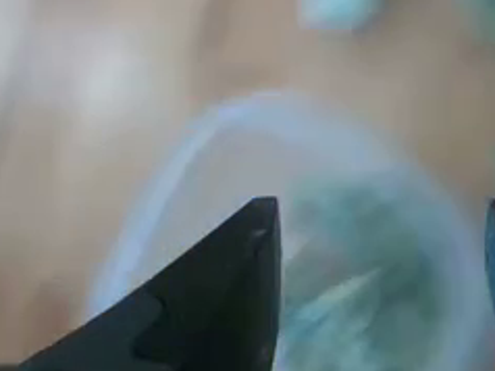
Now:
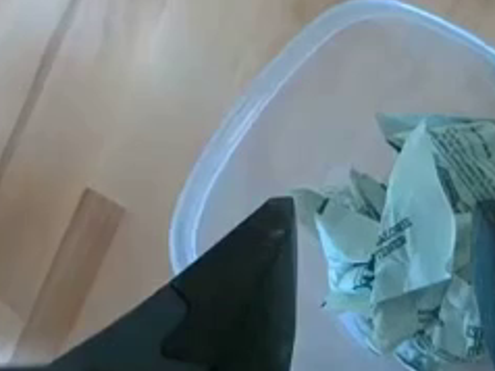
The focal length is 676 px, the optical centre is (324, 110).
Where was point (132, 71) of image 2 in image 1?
[69, 159]
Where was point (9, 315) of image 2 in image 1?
out of view
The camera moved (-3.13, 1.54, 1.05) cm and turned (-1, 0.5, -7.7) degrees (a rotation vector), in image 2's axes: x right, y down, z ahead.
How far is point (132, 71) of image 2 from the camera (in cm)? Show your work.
Same point in image 1: (69, 159)
Lens distortion: small
Without the rotation = (69, 159) rotated by (1, -0.5, 7.7) degrees = (59, 112)
Parallax in x = 59 - 132 = -73 px
Pixels from centre = 59 - 324 = -265 px
Depth = (focal length × move right - pixels from centre × move ahead) / parallax = (676 × (-3.13) - (-265) × 1.05) / (-73) = (-2115.88 - (-278.25)) / (-73) = -1837.63 / (-73) = 25.2 cm
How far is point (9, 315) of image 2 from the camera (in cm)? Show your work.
Same point in image 1: out of view, so can't triangulate
Depth ≈ 24.8 cm
